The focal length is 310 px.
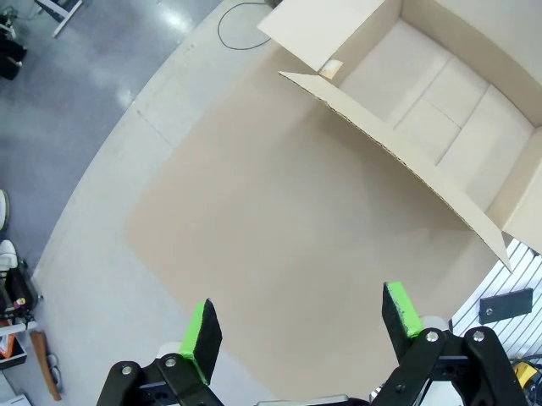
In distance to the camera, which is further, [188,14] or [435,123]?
[188,14]

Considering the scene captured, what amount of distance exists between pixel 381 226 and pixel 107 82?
2.075 m

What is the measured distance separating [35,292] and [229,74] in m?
2.187

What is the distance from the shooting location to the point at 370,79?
0.501m

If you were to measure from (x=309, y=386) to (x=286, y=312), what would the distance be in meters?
0.154

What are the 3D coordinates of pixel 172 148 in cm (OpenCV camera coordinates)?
(-53.4, -32.0, 162.8)

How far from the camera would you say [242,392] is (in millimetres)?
1312

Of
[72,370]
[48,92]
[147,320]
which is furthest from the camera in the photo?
[48,92]

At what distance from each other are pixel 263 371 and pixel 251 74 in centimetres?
57.1

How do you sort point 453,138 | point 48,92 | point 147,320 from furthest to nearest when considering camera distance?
point 48,92 → point 147,320 → point 453,138

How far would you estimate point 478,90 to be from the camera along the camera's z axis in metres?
0.447

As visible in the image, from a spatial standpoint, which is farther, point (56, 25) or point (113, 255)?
point (56, 25)

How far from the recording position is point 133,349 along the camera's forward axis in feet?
5.237

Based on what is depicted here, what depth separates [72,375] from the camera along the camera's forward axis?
1.740 m

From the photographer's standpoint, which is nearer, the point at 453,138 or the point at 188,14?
the point at 453,138

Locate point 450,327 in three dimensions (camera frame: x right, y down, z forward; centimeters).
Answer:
(40.2, 26.8, 55.6)

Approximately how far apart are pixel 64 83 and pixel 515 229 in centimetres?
279.4

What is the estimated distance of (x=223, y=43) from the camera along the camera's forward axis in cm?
160.4

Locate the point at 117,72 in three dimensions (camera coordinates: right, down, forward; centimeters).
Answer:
(-104.8, -92.8, 180.8)

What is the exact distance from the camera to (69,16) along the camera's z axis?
2.066m

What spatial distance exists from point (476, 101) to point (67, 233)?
2.258 m

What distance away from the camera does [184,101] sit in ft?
5.361

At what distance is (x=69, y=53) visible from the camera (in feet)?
6.575
